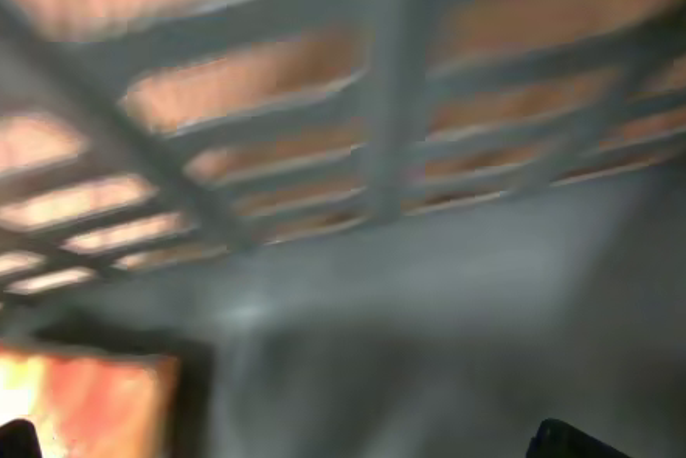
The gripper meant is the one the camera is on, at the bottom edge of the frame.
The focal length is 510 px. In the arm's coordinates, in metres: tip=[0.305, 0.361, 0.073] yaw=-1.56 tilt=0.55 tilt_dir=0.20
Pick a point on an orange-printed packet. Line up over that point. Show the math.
Orange-printed packet: at (59, 443)
Where the gripper would land: (297, 401)
Offset right in the picture ≈ -0.058 m
Offset up in the picture ≈ -0.007 m
Picture right, in the arm's axes = (cos(yaw), sin(yaw)) = (cos(-1.56), sin(-1.56)) = (0.011, -1.000)
Picture up, in the arm's axes = (-sin(yaw), cos(yaw)) = (1.000, 0.011)
Move = offset right × picture right + offset up × picture up = -0.058 × (0.011, -1.000) + (-0.007) × (1.000, 0.011) = (-0.008, 0.058) m
New position = tip + move = (0.305, 0.361) + (-0.008, 0.058) = (0.297, 0.419) m
Distance to move = √((-0.008)² + 0.058²) = 0.059 m
Lined up already (within 0.02 m)? 0.059 ≥ 0.02, so no
